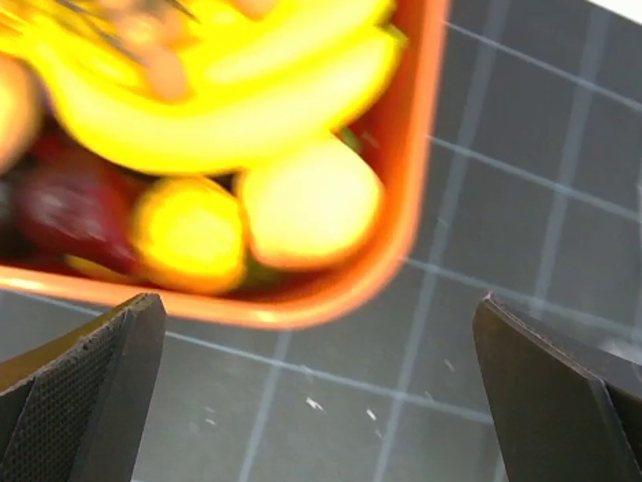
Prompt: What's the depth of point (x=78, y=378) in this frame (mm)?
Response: 99

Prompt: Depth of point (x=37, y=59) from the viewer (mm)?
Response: 228

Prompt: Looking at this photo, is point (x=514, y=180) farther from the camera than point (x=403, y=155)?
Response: yes

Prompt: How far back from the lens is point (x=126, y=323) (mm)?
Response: 124

